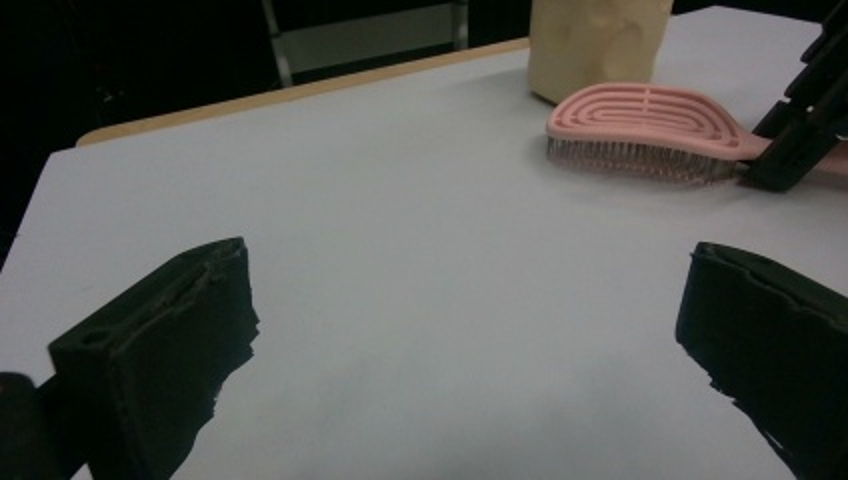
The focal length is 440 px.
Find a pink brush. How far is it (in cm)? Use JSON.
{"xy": [653, 131], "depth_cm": 26.5}
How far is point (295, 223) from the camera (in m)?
0.263
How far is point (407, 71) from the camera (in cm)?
52.3
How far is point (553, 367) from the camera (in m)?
0.176
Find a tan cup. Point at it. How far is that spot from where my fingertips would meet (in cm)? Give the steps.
Where the fingertips would meet: at (460, 269), depth ≈ 11.4 cm
Tan cup: at (597, 37), depth ≈ 30.9 cm
Ahead = object depth - fingertip depth = 30.9 - 11.4 = 19.5 cm
Right of the fingertips ≈ 11.4 cm
Down from the fingertips ≈ -15.3 cm
Distance = √(ahead² + right² + down²) = √(19.5² + 11.4² + (-15.3)²) = 27.3 cm
